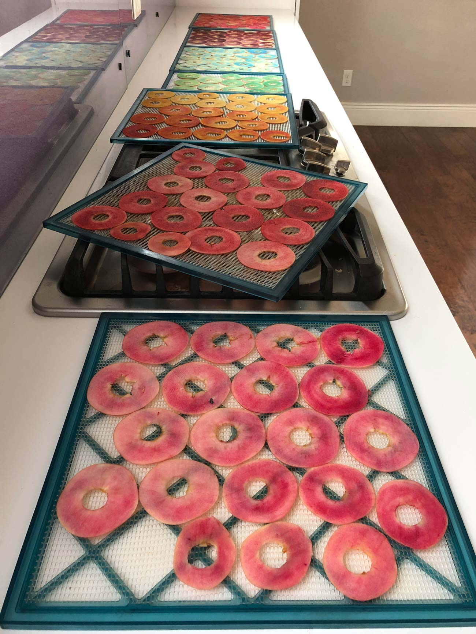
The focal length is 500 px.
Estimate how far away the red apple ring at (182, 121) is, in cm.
116.1
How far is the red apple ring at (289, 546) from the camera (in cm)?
40.7
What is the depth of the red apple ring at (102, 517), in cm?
44.2
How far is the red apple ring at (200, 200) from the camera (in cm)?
82.1
